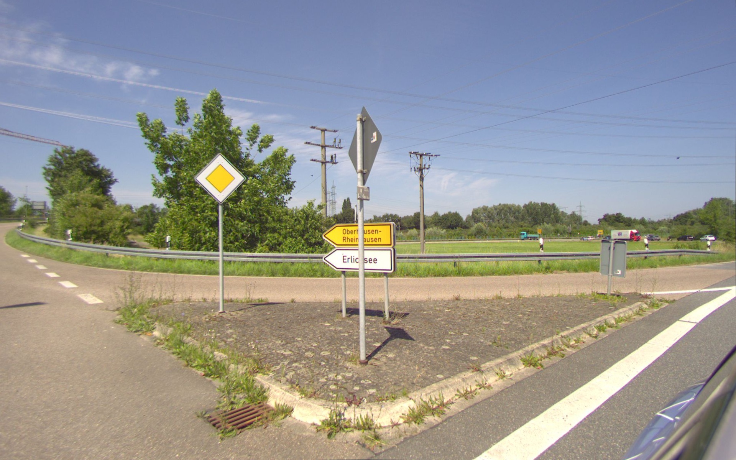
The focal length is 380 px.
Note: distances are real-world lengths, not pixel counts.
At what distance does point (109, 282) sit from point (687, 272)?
67.3ft

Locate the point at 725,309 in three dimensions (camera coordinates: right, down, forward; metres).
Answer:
(6.87, 1.54, 7.22)

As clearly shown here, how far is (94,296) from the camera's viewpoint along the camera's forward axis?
8806 mm

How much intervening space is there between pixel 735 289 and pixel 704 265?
11088 millimetres

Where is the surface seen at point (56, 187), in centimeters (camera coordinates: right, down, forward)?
(-2843, -341, 3536)

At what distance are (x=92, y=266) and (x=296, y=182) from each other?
9.82 meters

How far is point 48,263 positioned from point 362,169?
59.6 ft

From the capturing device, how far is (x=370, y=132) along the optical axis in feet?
13.1

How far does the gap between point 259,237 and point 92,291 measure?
339 inches

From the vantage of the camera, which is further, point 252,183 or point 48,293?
point 252,183

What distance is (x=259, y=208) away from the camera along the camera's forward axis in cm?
1826

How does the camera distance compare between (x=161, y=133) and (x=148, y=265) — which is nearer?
(x=148, y=265)

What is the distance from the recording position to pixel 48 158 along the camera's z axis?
5265 cm

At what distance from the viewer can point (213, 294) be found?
9204mm

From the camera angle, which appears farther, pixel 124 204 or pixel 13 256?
pixel 124 204

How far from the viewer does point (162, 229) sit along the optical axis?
19.2 m

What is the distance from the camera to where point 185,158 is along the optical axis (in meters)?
18.1

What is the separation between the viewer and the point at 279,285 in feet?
36.0

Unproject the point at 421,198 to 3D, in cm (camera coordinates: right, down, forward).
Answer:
(782, -343, 5065)

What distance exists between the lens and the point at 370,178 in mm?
3960

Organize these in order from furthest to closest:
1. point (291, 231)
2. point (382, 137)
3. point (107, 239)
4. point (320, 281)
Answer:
point (107, 239) → point (291, 231) → point (320, 281) → point (382, 137)

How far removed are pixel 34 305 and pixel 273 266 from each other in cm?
703

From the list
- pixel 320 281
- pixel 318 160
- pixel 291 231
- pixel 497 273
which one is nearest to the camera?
pixel 320 281
